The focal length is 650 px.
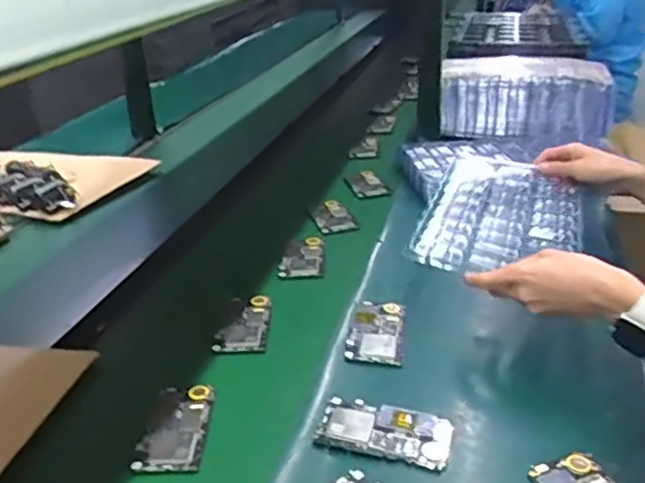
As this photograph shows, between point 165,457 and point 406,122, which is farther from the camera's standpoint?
point 406,122

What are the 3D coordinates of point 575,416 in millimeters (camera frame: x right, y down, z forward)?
(256, 177, 670)

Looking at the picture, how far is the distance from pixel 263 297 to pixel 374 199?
38.1 cm

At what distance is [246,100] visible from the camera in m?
1.813

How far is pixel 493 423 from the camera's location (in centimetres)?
66.4

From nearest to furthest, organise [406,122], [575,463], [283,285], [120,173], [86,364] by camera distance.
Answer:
[575,463] < [86,364] < [283,285] < [120,173] < [406,122]

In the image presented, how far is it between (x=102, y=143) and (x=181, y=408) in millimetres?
1112

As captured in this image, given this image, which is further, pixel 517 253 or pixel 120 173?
pixel 120 173

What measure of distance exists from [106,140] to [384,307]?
105.6cm

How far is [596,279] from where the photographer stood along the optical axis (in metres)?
0.671

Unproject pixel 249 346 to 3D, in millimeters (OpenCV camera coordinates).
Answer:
(-87, 126, 777)

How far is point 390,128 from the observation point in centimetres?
157.2

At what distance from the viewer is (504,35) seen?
187.3 cm

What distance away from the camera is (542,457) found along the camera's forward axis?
0.612 meters

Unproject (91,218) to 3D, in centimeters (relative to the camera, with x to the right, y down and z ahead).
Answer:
(-43.7, -4.4, 122.6)

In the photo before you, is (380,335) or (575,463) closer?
(575,463)

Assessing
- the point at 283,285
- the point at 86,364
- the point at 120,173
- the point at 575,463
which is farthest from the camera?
the point at 120,173

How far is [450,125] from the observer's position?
145.7cm

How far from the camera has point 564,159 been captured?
1003mm

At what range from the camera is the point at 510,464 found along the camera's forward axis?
1.988 ft

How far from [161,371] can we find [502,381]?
42.9cm

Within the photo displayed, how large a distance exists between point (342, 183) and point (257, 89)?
0.724 meters

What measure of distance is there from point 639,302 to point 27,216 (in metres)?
0.990
